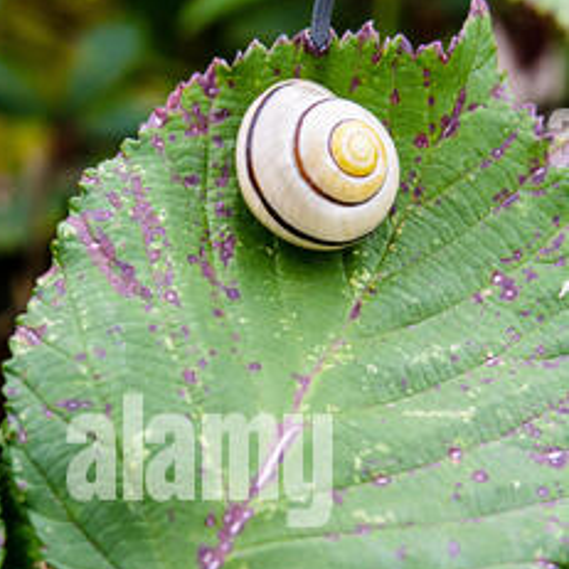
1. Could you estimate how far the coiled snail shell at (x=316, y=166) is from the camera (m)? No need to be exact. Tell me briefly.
Roughly 0.22 metres from the viewpoint.
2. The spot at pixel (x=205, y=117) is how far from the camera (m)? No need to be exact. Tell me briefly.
About 0.22 metres from the camera.
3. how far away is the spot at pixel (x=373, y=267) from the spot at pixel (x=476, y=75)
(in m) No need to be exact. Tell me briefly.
0.03 metres
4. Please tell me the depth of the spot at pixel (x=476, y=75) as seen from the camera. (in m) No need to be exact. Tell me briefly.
About 0.22 metres.
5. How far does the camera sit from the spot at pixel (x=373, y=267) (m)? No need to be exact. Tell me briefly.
Roughly 0.22 metres.
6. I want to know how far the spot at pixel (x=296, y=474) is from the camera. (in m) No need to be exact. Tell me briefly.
The depth is 0.21 metres.
